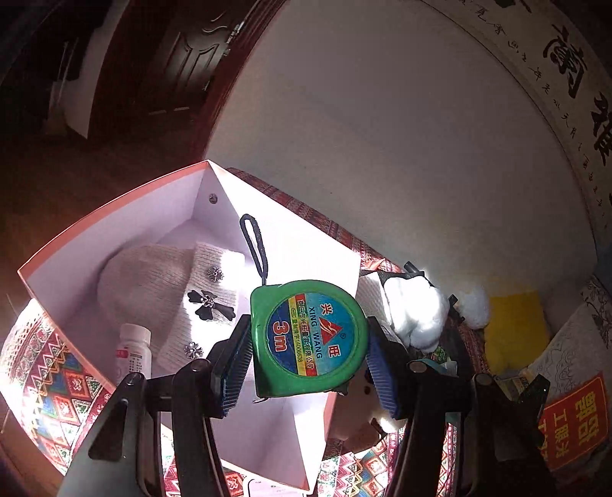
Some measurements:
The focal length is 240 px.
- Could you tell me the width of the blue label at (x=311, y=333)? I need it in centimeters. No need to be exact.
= 4
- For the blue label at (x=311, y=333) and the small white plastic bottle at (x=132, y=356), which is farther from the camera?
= small white plastic bottle
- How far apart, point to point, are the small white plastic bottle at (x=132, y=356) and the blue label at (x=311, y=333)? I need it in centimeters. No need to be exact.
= 21
